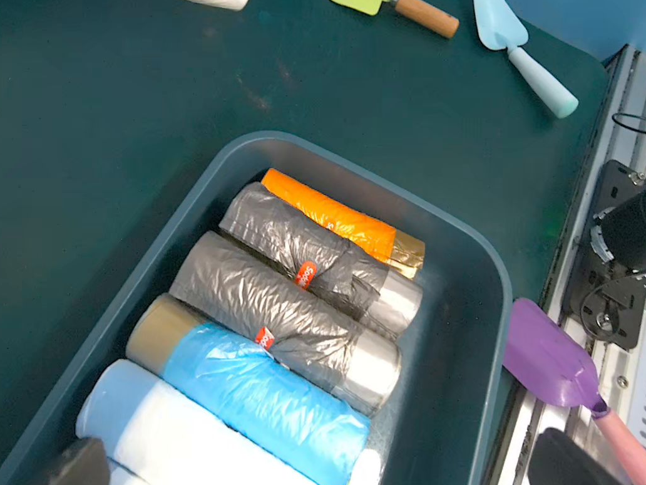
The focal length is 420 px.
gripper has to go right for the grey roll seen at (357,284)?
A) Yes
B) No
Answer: A)
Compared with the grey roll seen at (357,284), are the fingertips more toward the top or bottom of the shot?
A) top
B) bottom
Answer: B)
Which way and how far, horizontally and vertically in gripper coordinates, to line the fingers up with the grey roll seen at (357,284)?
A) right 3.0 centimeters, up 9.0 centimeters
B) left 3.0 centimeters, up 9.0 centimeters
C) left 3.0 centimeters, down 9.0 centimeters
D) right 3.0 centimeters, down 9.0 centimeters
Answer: D)
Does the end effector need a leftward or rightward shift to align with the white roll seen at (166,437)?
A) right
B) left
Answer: B)
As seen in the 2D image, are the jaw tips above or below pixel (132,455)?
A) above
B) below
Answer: A)
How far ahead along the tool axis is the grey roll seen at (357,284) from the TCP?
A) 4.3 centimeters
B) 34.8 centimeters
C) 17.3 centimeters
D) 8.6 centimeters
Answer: C)
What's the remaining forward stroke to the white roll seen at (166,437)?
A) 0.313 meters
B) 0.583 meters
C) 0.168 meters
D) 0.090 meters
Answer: D)
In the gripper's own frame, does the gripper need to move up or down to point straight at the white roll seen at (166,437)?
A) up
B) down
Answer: B)
